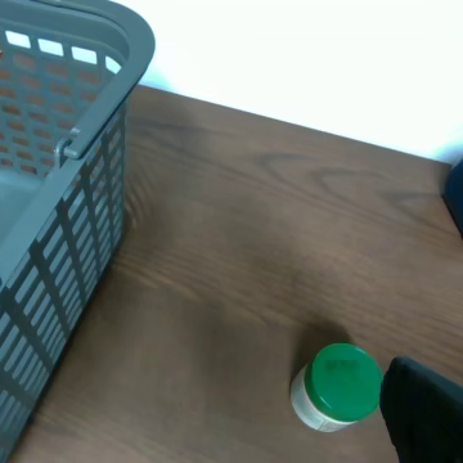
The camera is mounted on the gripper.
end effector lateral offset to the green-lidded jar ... right: 14 centimetres
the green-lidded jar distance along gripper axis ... 20 centimetres
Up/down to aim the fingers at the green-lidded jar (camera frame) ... down
